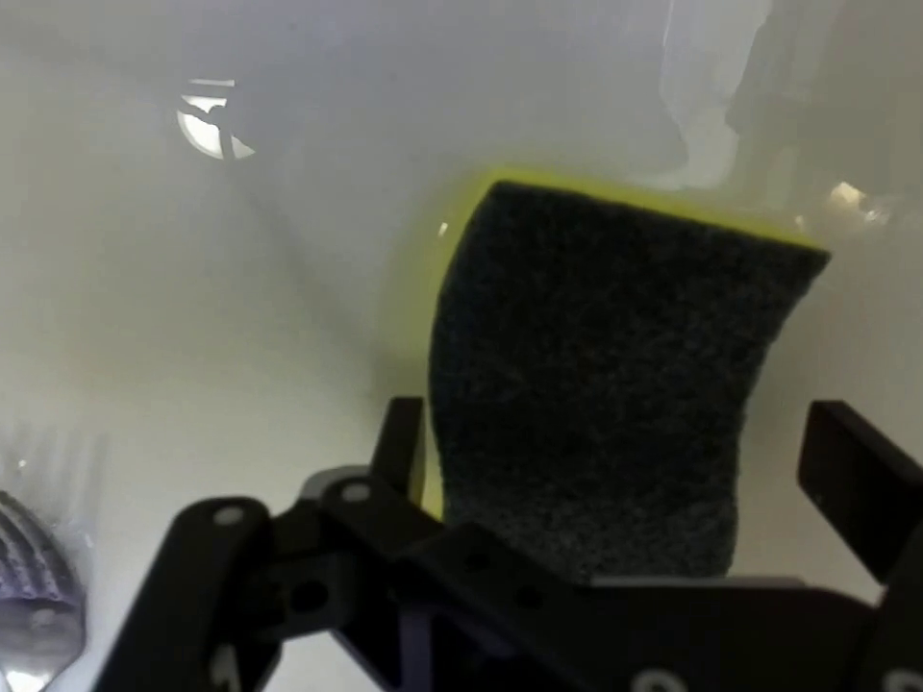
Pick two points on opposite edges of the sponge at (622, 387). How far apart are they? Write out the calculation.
True size ≈ 7.2 cm
Edges: (432, 326), (742, 426)
Size in pixels = √((742 - 432)² + (426 - 326)²) = 326 px
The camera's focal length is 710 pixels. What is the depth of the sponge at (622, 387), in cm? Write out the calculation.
Depth = focal length · true size / size in pixels = 710 · 7.2 / 326 = 15.7 cm
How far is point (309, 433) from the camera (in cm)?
17.2
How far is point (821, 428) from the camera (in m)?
0.151
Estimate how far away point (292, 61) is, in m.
0.144
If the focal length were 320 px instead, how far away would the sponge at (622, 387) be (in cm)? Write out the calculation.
Depth = focal length · true size / size in pixels = 320 · 7.2 / 326 = 7.1 cm
